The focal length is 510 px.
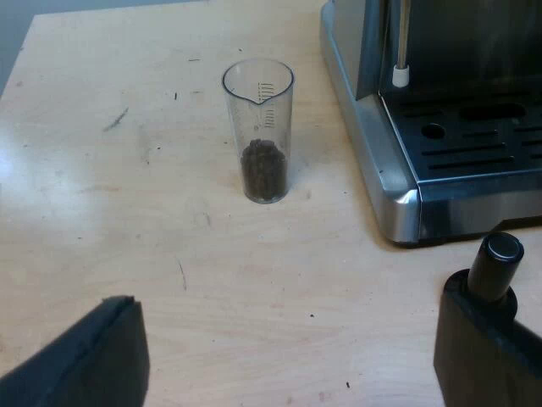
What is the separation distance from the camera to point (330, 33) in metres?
0.522

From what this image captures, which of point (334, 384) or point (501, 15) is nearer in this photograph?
point (334, 384)

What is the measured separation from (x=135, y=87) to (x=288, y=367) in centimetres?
35.7

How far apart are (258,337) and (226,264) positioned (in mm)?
69

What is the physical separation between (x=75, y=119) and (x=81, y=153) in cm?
5.3

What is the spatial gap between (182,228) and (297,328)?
0.433 ft

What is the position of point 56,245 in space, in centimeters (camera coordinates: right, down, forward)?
(-17.9, 2.4, 41.8)

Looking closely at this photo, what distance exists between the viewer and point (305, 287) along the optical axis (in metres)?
0.384

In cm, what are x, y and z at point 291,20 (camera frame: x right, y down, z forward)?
(1.7, -24.1, 63.6)

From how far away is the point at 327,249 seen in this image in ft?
1.331

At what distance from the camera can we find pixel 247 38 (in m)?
0.613

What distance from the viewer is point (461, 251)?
0.401 meters

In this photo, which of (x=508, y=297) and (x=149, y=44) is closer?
(x=508, y=297)

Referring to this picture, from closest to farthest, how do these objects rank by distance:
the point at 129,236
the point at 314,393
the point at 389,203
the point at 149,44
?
the point at 314,393 < the point at 389,203 < the point at 129,236 < the point at 149,44

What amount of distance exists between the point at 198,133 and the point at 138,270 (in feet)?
0.536

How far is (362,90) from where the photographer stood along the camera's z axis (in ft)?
1.442

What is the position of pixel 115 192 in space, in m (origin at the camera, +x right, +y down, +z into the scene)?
(-0.143, -0.021, 0.455)

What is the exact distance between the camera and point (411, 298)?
375mm

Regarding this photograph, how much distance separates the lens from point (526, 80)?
1.472ft

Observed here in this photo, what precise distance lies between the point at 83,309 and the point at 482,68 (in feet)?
1.232

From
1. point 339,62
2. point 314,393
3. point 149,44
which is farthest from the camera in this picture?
point 149,44

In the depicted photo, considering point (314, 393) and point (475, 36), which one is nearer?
point (314, 393)

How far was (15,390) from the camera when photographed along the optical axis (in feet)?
0.251
